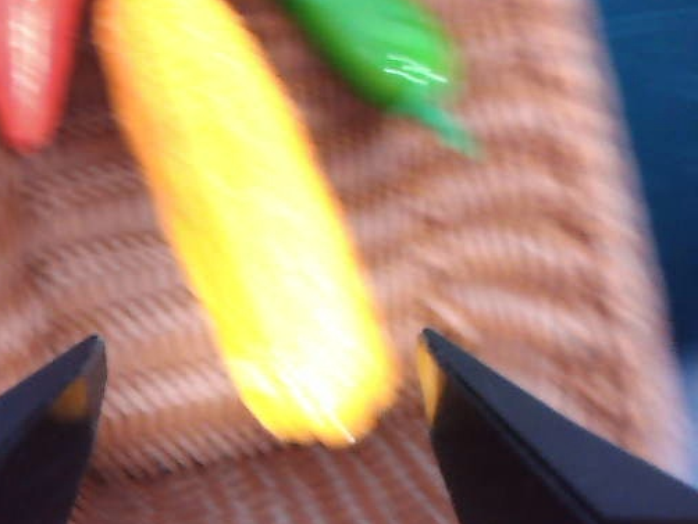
side shift to align with the corn:
0.5 cm left
sideways and up-down gripper shift to the green pepper:
3.2 cm right, then 5.2 cm up
the green pepper depth from viewpoint:
19.8 cm
